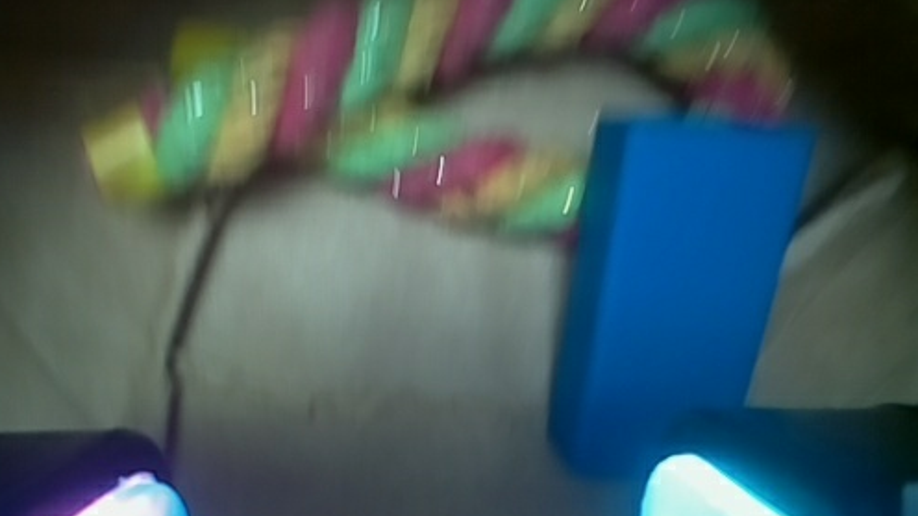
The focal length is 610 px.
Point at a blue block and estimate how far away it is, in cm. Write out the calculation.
Position in the image: (689, 209)
Endpoints: (572, 279), (767, 314)
Apparent size = sqrt((767 - 572)**2 + (314 - 279)**2) = 198 px
Physical size ~ 3.0 cm
Distance from the camera = focal length * physical size / apparent size = 610 * 3.0 / 198 = 9.2 cm
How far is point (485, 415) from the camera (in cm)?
11.6
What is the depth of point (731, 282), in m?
0.091
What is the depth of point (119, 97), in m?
0.113
